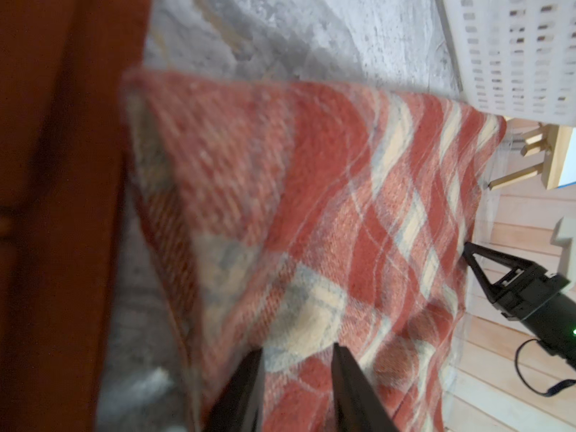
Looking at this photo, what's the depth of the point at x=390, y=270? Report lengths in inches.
6.4
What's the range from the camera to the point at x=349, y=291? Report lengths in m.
0.129
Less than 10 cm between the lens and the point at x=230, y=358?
Yes
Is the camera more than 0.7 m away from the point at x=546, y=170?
No
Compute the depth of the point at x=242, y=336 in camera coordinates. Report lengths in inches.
3.3
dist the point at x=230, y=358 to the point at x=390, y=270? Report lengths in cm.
12.1
